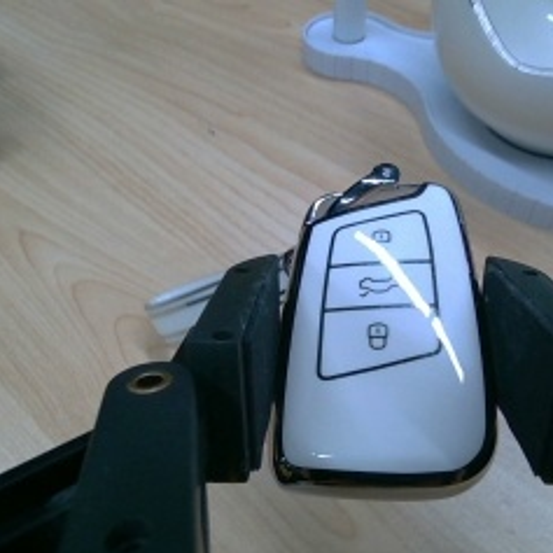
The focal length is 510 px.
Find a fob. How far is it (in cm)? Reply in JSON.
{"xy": [383, 390], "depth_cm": 8.7}
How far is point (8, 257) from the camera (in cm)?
22.9
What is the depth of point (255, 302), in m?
0.08
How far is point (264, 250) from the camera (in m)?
0.23
